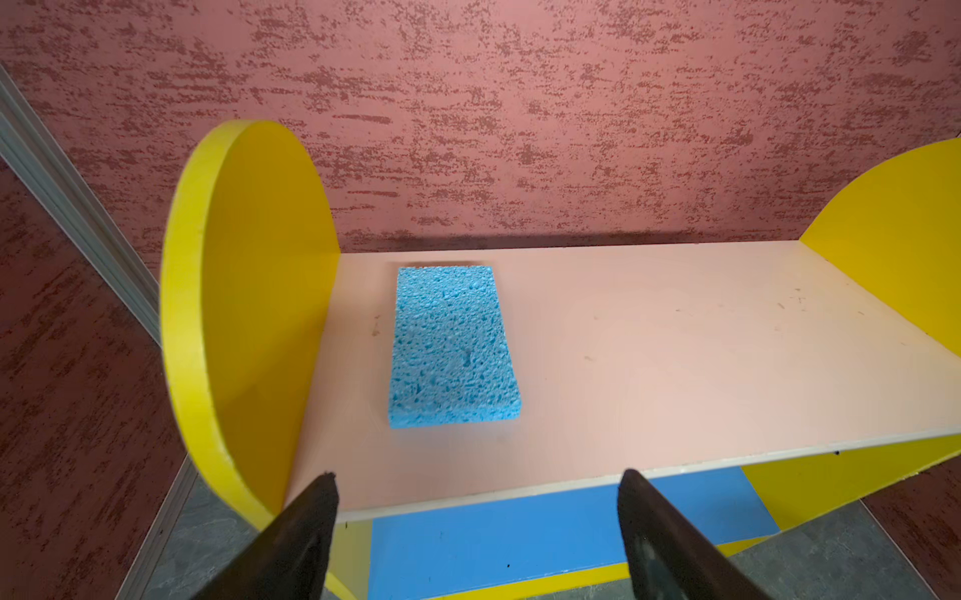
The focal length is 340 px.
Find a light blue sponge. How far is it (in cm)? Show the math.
Location: (452, 371)
Edges: (393, 348), (506, 340)
Span in the image = sqrt((506 - 393)**2 + (348 - 340)**2) = 113 px
Real span ~ 7.4 cm
Distance from the camera = focal length * real span / span in the image = 340 * 7.4 / 113 = 22.3 cm
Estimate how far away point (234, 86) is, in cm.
36.2
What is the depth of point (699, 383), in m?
0.233
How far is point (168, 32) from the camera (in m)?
0.329
